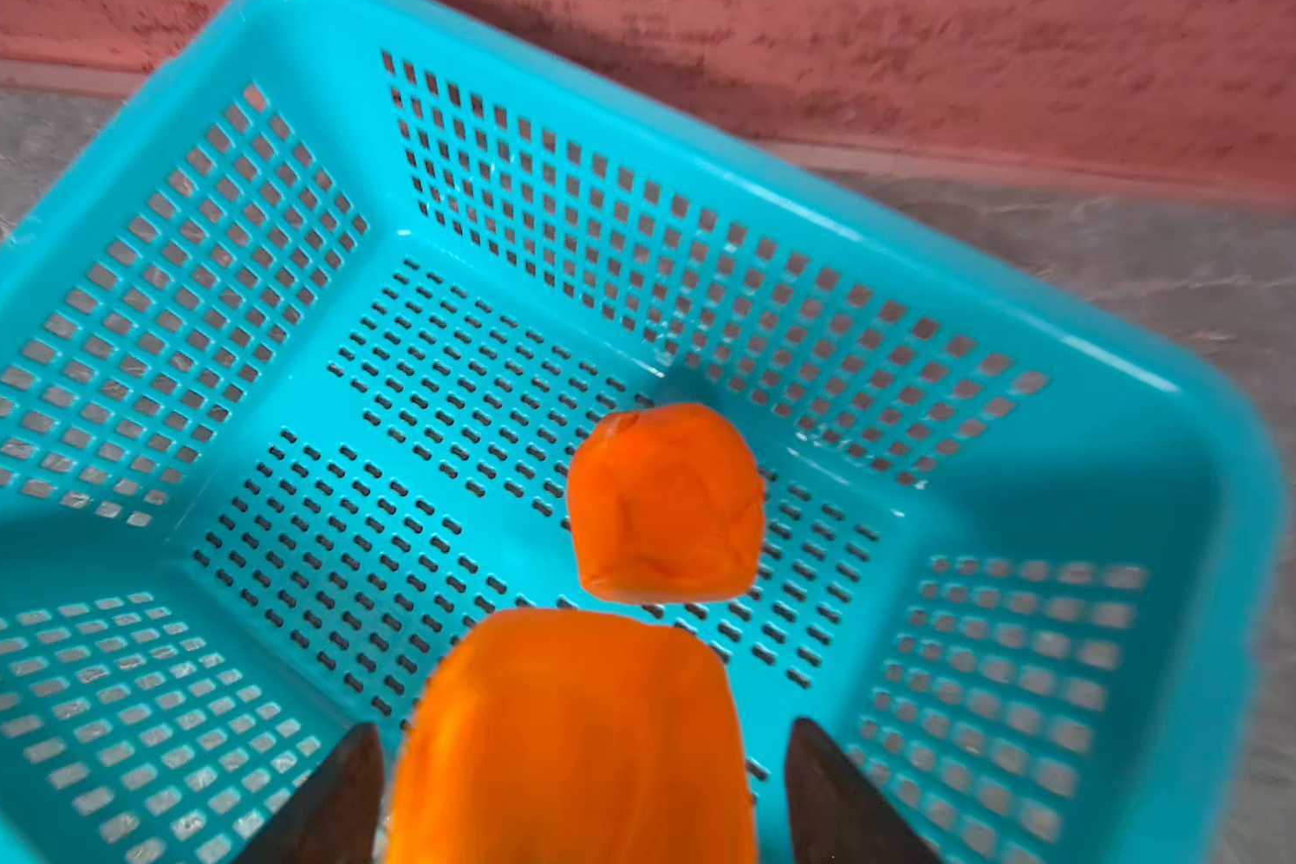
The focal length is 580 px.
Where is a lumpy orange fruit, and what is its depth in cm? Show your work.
Position in the image: (663, 475)
Edge pixels: (568, 506), (764, 500)
Apparent size = √((764 − 568)² + (506 − 500)²) = 196 px
Actual size ≈ 6.9 cm
Distance from the camera = focal length × actual size ÷ apparent size = 580 × 6.9 ÷ 196 = 20.4 cm
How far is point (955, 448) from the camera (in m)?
0.208
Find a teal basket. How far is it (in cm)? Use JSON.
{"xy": [148, 540], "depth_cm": 26.4}
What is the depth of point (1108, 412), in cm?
15.9
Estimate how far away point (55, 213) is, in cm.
20.4
